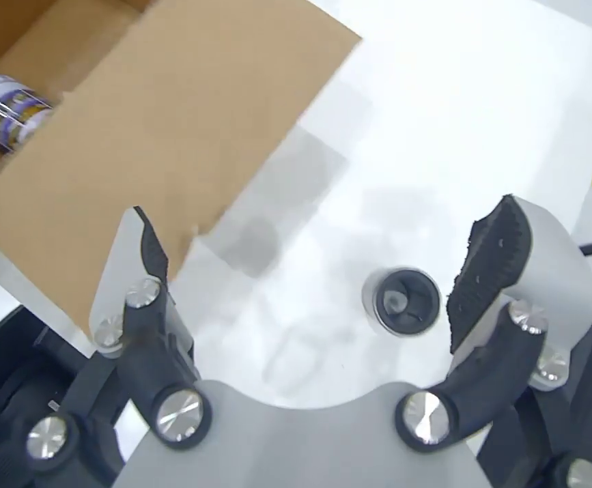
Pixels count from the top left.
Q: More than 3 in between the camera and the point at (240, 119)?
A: yes
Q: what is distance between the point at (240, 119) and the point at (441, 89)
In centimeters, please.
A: I'd say 26.6 cm.
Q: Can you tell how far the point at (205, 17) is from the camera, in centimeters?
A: I'd say 17.8 cm.
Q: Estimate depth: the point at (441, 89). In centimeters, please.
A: Roughly 32.8 cm from the viewpoint.
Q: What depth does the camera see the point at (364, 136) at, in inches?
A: 13.0 in, roughly.
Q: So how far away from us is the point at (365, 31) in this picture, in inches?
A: Roughly 13.5 in.
